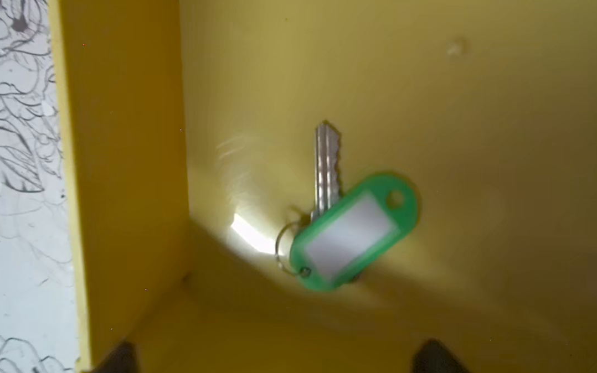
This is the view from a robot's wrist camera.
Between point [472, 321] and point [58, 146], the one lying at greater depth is point [58, 146].
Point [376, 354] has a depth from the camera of 13.5 cm.
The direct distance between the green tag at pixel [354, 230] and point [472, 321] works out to 4.8 cm.
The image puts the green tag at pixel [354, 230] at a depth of 13.0 cm.
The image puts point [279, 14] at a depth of 12.2 cm.
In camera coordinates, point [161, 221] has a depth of 13.0 cm.
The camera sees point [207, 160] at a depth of 14.1 cm.
